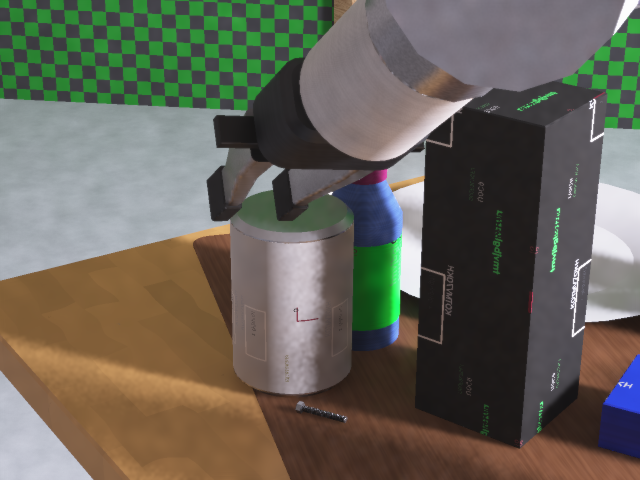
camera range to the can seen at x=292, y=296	31.4 in
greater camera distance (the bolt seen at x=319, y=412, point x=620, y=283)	point x=620, y=283
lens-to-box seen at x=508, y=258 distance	29.2 in
